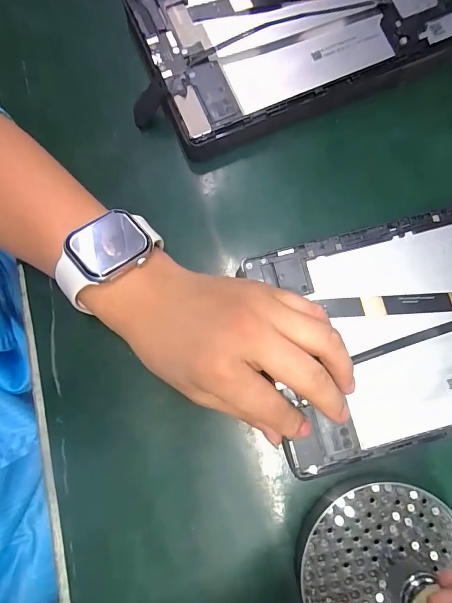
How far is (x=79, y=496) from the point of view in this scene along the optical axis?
269mm

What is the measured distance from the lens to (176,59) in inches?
11.14

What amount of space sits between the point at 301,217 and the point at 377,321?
0.12 meters

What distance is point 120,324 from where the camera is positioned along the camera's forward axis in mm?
239

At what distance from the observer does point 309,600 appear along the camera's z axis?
24.2 centimetres

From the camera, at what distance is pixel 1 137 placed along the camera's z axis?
0.828 feet

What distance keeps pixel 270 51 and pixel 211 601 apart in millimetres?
412

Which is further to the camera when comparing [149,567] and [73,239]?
[149,567]

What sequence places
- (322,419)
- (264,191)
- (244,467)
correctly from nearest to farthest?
(322,419) → (244,467) → (264,191)

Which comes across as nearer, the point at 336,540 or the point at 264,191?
the point at 336,540

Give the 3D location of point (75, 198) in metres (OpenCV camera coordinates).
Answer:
(-0.100, -0.070, 0.257)

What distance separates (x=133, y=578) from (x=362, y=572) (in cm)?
15.6

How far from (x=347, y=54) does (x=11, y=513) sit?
0.45 m

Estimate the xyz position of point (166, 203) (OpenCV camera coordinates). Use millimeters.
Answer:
(-48, -81, 308)

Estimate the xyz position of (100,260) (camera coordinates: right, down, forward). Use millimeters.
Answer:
(-74, -25, 226)

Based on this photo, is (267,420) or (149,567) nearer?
(267,420)

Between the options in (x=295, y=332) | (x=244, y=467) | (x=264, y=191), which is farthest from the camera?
(x=264, y=191)

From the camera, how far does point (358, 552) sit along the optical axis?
0.807 ft

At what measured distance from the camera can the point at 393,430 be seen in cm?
24.4

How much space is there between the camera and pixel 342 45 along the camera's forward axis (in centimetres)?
28.1

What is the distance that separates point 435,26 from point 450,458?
1.079ft

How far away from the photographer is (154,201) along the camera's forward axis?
1.021ft

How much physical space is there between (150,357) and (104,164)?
0.572 feet
